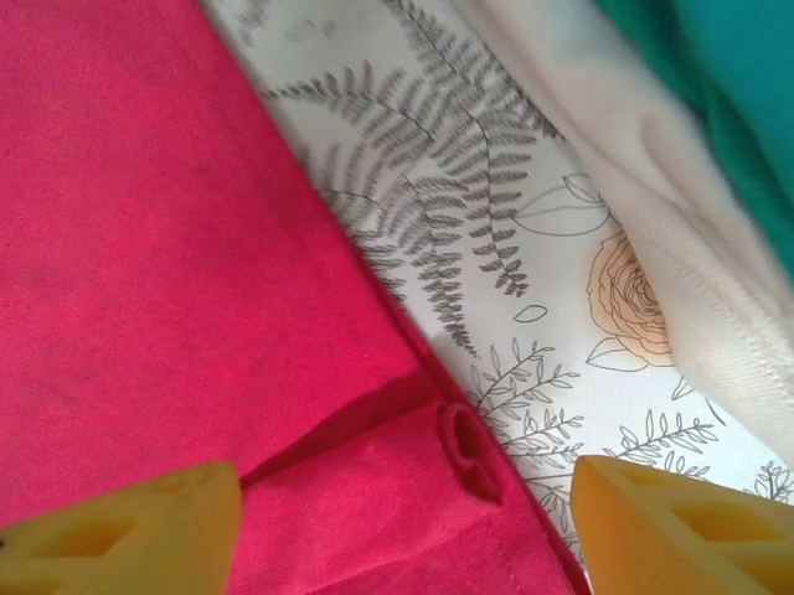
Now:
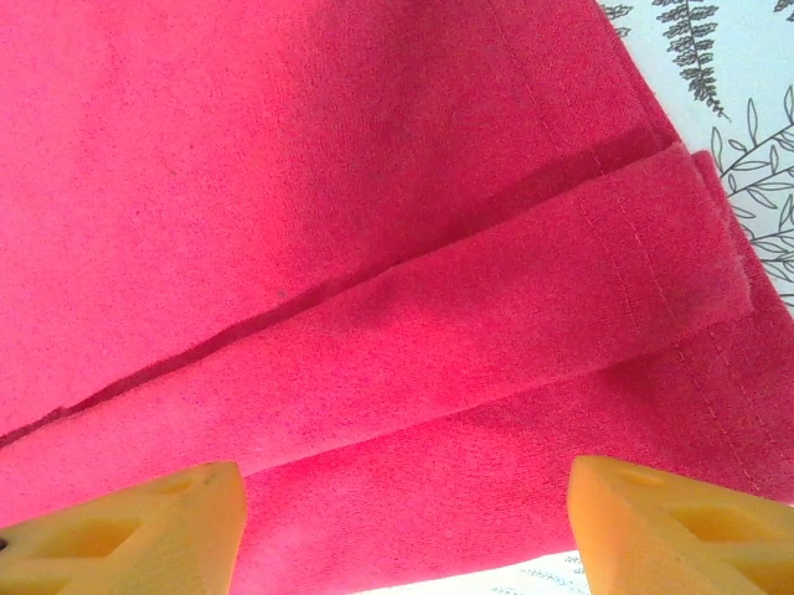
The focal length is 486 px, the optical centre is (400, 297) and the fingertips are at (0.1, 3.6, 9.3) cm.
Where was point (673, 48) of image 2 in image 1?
[436, 310]
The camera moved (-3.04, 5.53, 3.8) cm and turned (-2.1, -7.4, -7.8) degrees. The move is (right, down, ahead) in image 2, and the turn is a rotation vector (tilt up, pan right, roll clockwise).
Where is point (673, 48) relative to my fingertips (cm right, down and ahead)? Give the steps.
In image 1: (436, 310)
Lens distortion: small
With the camera's turn undone = (436, 310) rotated by (2.1, 7.4, 7.8) degrees = (499, 301)
Parallax in y = 301 − 48 = 253 px
Pixels from centre = 301 − 297 = 4 px
Depth = (focal length × move down − pixels from centre × move ahead) / parallax = (486 × 5.53 − 4 × 3.8) / 253 = (2687.58 − 15.2) / 253 = 2672.38 / 253 = 10.6 cm
Right of the camera = (x − centre x) × depth / focal length = (673 − 400) × 10.6 / 486 = 6.0 cm
Down from the camera = (y − centre y) × depth / focal length = (48 − 297) × 10.6 / 486 = -5.4 cm
From the fingertips = (right, down, depth) − fingertips = (6.0, -5.4, 10.6) − (0.1, 3.6, 9.3) = (5.9, -9.0, 1.3) cm
Would closing now pinch that exact spot? no
